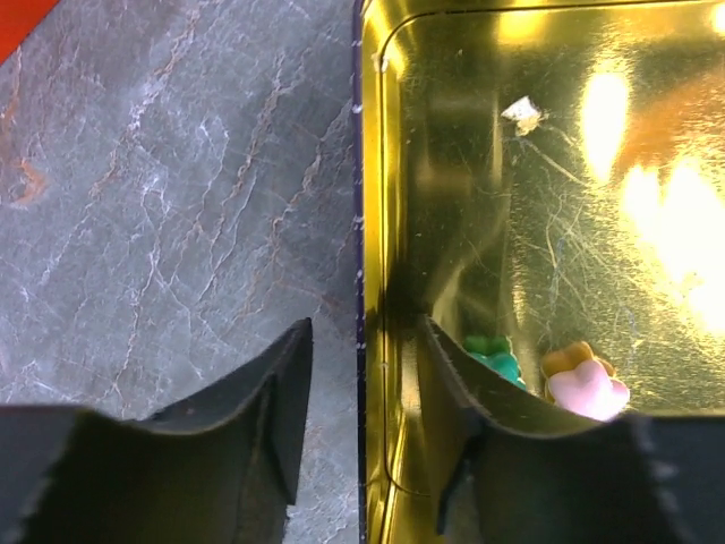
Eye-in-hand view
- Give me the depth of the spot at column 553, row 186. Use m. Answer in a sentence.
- Seen from the camera, the spot at column 553, row 186 lies at a depth of 0.135 metres.
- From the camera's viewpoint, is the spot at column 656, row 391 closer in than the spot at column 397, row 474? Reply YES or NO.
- YES
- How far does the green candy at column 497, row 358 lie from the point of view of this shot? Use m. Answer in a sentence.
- Relative to the camera, the green candy at column 497, row 358 sits at a depth of 0.151 metres.
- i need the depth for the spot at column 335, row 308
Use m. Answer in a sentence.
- Looking through the camera, the spot at column 335, row 308 is about 0.163 metres away.
